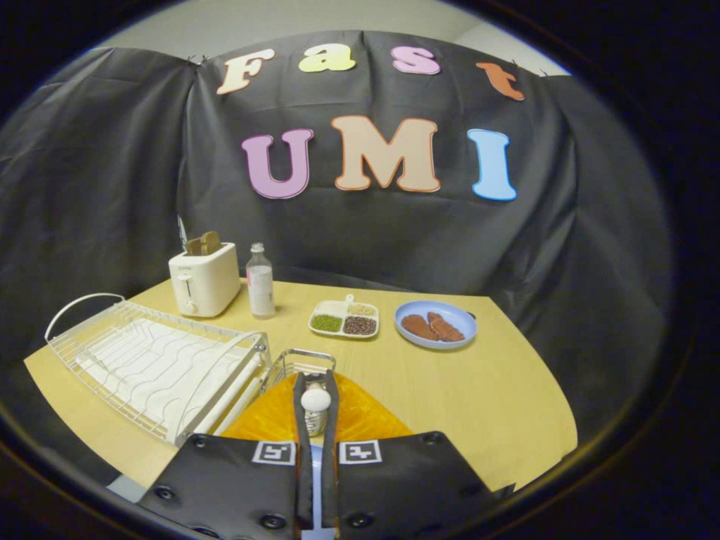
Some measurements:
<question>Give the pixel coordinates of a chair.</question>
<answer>I'd need a view that shows the chair, and this one doesn't.</answer>
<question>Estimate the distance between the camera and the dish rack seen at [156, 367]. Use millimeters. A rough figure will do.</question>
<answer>Depth: 307 millimetres.</answer>
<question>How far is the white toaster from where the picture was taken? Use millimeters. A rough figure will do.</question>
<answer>About 495 millimetres from the camera.</answer>
